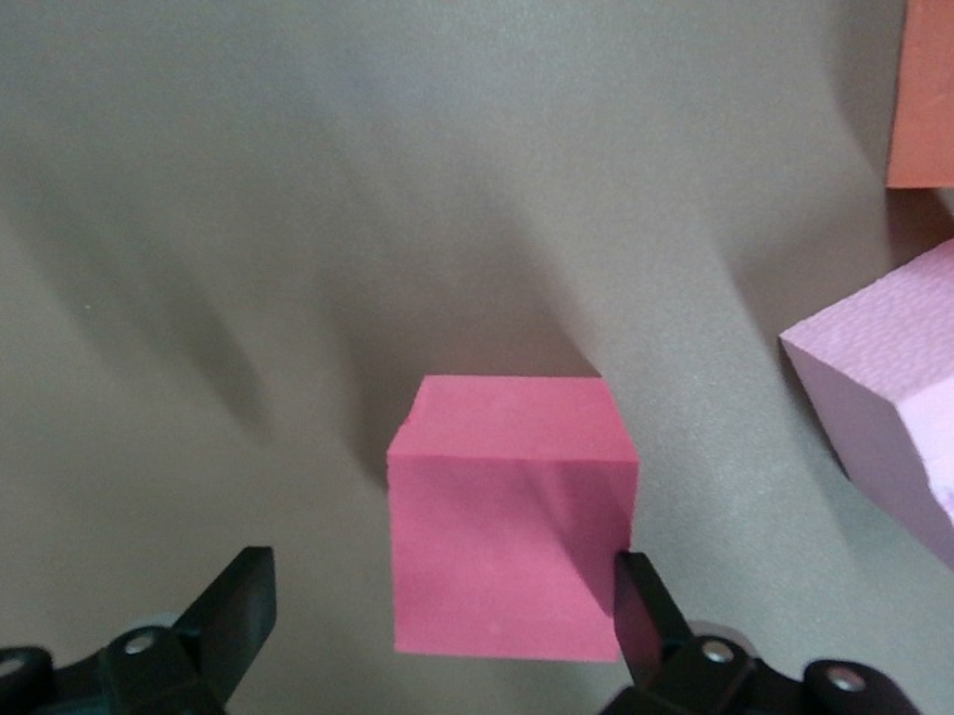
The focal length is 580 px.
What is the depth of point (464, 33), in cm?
16.2
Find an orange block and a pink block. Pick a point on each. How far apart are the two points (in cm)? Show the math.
Orange block: at (921, 142), depth ≈ 15.4 cm
Pink block: at (512, 469), depth ≈ 13.7 cm
Gap in the image plane ≈ 13.9 cm
Depth gap = 15.4 - 13.7 = 1.7 cm
Total distance = √(gap in the image plane² + depth gap²) = √(13.9² + 1.7²) = 14.0 cm
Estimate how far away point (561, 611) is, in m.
0.15
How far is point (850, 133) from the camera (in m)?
0.17
